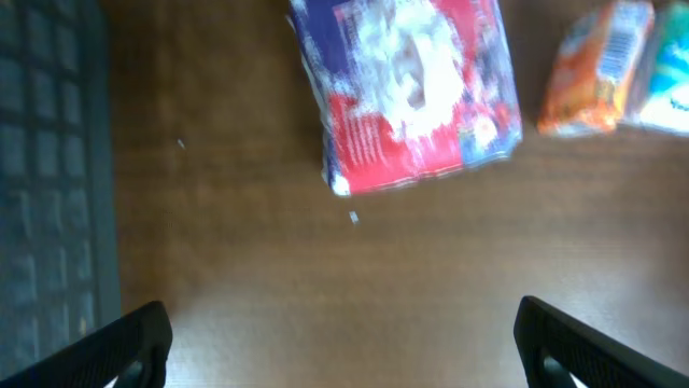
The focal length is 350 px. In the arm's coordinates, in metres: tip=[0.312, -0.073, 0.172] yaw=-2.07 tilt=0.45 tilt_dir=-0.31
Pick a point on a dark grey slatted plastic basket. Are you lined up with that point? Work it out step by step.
Dark grey slatted plastic basket: pixel (58, 257)
Where the gripper would land: (365, 235)
Error right in the picture ~ -0.193 m
Error up in the picture ~ -0.008 m
Picture right, in the arm's axes = (cos(yaw), sin(yaw)) = (cos(-2.07), sin(-2.07)) = (-0.479, -0.878)
Picture up, in the arm's axes = (-sin(yaw), cos(yaw)) = (0.878, -0.479)
Move = error right * picture right + error up * picture up = -0.193 * (-0.479, -0.878) + (-0.008) * (0.878, -0.479) = (0.085, 0.173) m
Goal = tip + move = (0.312, -0.073) + (0.085, 0.173) = (0.397, 0.100) m
Length of the move = sqrt(0.085**2 + 0.173**2) = 0.193 m
Lined up (within 0.02 m)? 0.193 >= 0.02, so no
